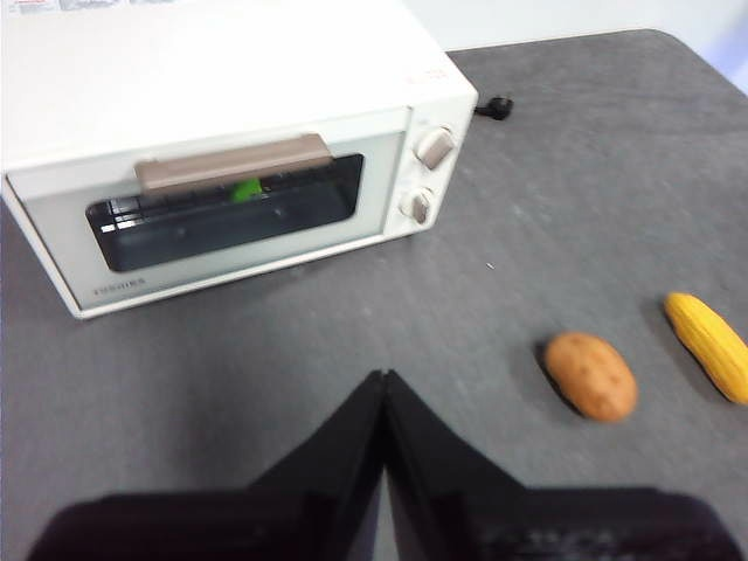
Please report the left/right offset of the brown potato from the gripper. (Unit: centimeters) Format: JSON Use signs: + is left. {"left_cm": -18.6}
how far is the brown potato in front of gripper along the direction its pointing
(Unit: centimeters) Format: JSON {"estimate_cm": 32.2}
